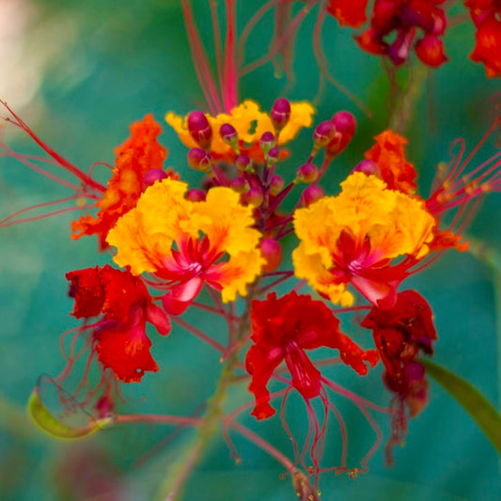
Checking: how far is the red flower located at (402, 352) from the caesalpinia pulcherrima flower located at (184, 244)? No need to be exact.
7cm
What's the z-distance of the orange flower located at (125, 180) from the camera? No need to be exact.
30cm
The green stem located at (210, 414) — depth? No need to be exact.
34cm
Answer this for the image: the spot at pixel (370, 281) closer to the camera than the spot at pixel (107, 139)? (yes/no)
yes
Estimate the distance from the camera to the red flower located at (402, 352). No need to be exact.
30cm
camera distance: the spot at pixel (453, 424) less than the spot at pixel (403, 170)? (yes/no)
no
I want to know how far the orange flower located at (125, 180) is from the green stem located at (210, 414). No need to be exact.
8cm
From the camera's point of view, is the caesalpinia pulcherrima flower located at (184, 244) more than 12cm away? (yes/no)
yes
